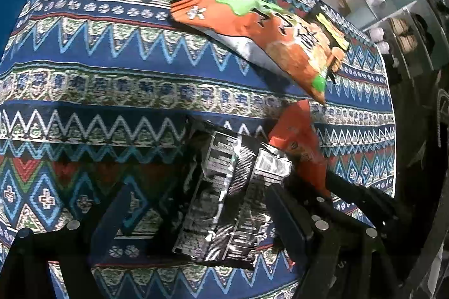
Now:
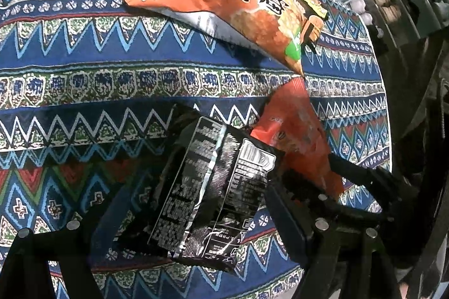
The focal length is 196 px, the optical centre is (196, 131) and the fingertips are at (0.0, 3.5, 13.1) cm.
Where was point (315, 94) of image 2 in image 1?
[330, 121]
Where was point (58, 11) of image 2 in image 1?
[104, 14]
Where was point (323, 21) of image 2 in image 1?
[344, 52]
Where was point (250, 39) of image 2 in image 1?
[282, 68]
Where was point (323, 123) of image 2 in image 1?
[335, 148]
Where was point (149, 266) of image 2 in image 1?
[168, 265]
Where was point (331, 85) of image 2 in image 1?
[346, 113]
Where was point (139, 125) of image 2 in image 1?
[176, 135]
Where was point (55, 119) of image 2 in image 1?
[96, 118]
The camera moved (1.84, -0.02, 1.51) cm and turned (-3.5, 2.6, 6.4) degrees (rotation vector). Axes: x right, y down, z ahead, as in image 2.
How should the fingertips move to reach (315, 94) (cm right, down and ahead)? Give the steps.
In image 1: (330, 121)
Lens distortion: too large to triangulate
Estimated depth ≈ 20.7 cm
Right of the camera ≈ 14.6 cm
Down from the camera ≈ -4.6 cm
From the fingertips = (right, down, depth) − fingertips = (14.6, -4.6, 20.7) − (0.0, 3.5, 13.1) = (14.6, -8.1, 7.6) cm
Is that point where the fingertips would close? no
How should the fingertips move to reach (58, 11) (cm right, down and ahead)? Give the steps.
In image 1: (104, 14)
Lens distortion: too large to triangulate
Estimated depth ≈ 11.2 cm
Right of the camera ≈ -11.9 cm
Down from the camera ≈ -10.3 cm
From the fingertips = (right, down, depth) − fingertips = (-11.9, -10.3, 11.2) − (0.0, 3.5, 13.1) = (-11.9, -13.8, -1.9) cm
Is that point where the fingertips would close? no
